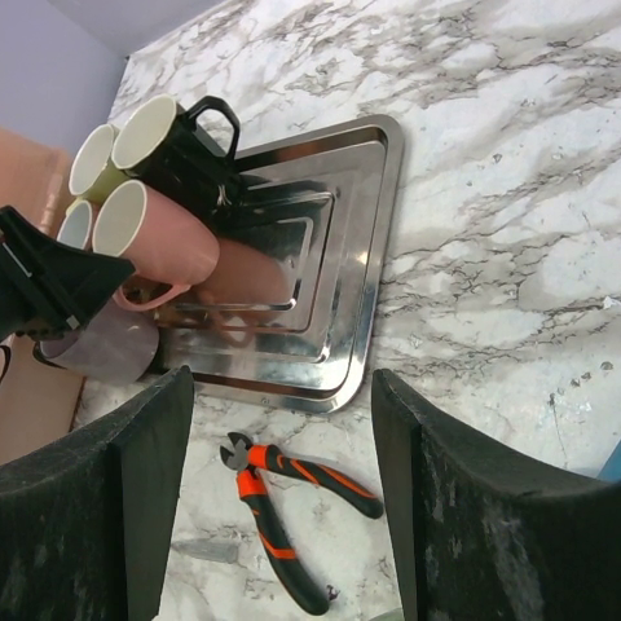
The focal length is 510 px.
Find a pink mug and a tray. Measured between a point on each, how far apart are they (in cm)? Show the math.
Pink mug: at (144, 227), depth ≈ 44.3 cm
Tray: at (287, 346), depth ≈ 43.5 cm
Offset in the image plane ≈ 16.3 cm
Depth offset = 44.3 - 43.5 = 0.8 cm
Distance = √(offset in the image plane² + depth offset²) = √(16.3² + 0.8²) = 16.3 cm
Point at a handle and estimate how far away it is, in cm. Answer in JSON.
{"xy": [267, 458], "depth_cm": 39.1}
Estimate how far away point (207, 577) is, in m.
0.416
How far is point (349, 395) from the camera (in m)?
0.372
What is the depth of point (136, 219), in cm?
48.6
